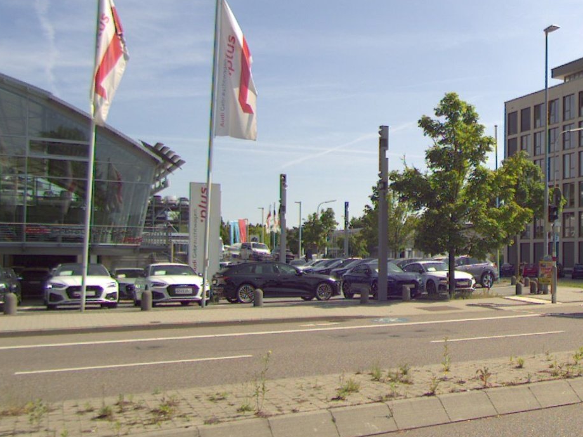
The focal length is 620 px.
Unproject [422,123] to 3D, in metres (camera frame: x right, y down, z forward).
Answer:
(4.37, -3.05, 20.45)

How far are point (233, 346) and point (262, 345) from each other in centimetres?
45

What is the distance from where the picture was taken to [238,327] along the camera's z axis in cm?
1298

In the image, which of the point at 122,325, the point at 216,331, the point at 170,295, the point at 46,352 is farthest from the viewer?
the point at 170,295

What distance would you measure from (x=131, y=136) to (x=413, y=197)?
1826 cm

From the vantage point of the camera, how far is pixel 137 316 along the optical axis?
47.8ft

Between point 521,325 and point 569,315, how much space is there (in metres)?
2.57

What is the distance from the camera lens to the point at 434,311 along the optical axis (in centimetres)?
1559

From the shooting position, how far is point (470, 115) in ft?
72.0

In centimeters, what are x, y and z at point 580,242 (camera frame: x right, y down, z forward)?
(3433, 267, 6978)

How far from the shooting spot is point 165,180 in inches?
1475

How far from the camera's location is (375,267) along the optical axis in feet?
71.3

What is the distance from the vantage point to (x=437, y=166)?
73.4 ft

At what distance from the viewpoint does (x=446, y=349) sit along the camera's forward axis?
8.57m

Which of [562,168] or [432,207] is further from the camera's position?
[562,168]

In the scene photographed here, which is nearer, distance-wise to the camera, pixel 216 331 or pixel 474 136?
pixel 216 331

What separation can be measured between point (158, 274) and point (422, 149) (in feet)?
30.3

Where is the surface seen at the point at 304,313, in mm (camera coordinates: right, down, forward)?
(350, 2226, 15411)

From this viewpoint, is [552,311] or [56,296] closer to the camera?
[552,311]

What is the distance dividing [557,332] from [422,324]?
2.94 meters

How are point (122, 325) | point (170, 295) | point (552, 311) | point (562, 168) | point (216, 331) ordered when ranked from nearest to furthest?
point (216, 331) → point (122, 325) → point (552, 311) → point (170, 295) → point (562, 168)

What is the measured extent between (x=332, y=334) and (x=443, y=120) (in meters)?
11.4

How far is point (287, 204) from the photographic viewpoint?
32.1 m
